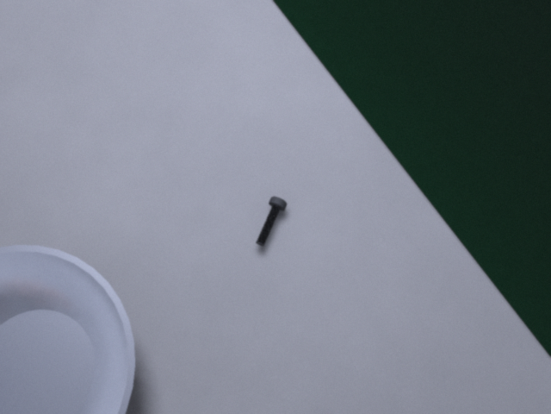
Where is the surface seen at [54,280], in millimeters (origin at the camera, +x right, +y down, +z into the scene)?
(-107, 36, 251)

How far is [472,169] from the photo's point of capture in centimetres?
53.7

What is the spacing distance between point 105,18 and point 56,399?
217 mm

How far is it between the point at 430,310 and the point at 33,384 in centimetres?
19.8

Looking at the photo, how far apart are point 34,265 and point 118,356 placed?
60 mm

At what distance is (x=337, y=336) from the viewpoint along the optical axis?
10.18 inches

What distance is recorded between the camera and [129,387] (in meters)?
0.220

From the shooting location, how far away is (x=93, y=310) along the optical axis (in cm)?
25.0

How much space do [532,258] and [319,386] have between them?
36.9 cm

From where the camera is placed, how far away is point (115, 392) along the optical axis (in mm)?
233

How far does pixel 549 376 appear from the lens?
9.98 inches

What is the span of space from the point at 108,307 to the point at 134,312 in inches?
0.92

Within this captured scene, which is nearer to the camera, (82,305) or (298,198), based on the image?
(82,305)

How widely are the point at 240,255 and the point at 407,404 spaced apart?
0.110 metres

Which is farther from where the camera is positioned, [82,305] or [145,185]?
[145,185]

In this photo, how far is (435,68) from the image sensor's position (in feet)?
1.633

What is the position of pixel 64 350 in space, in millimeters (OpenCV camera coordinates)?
(-103, 70, 252)

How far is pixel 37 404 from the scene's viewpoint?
0.244 m

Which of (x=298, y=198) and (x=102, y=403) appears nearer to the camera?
(x=102, y=403)

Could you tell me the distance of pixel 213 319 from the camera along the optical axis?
26.1 cm

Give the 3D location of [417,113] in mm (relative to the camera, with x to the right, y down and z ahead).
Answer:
(157, -104, 573)
